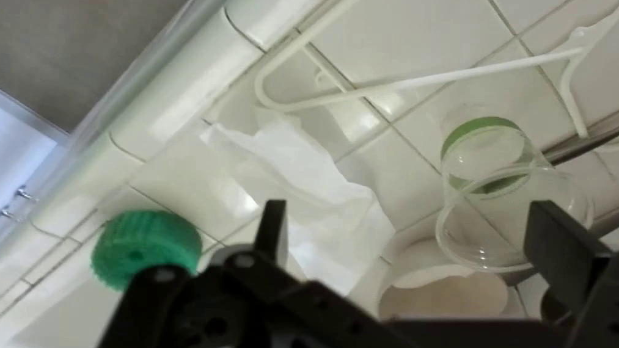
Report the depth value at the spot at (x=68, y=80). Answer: 56.2in.
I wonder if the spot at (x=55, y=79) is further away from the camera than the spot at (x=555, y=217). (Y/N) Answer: Y.
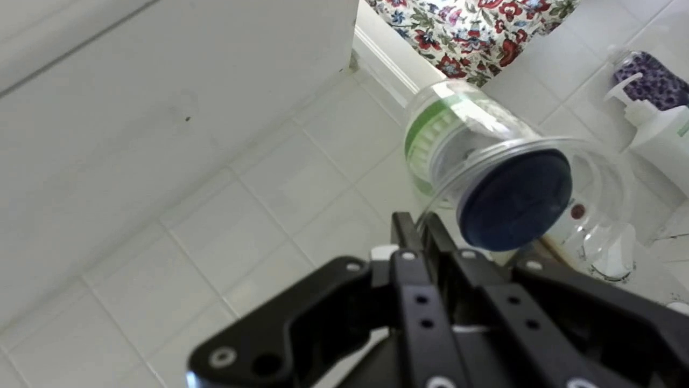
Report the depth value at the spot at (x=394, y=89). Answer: 22.6in.
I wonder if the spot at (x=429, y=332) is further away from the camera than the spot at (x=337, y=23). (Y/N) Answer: N.
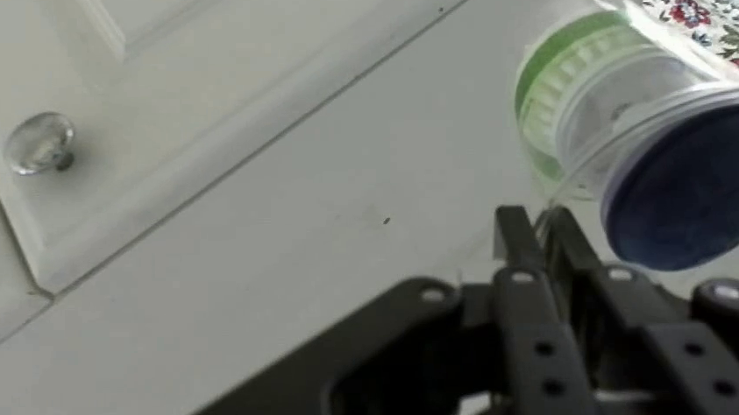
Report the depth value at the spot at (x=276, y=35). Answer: 11.9in.
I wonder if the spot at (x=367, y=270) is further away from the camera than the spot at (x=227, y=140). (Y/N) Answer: Y.
